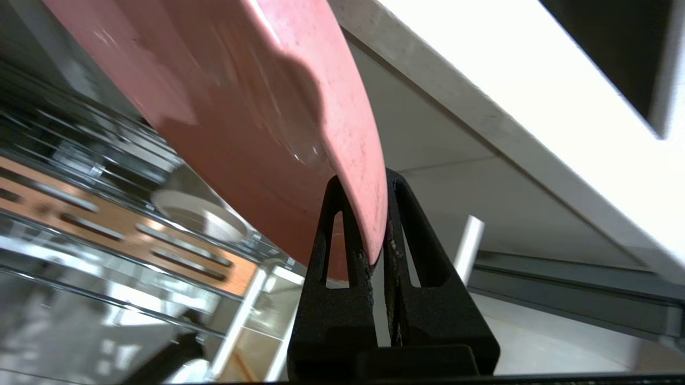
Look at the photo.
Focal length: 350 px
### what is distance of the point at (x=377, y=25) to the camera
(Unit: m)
0.24

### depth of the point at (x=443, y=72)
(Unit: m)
0.26

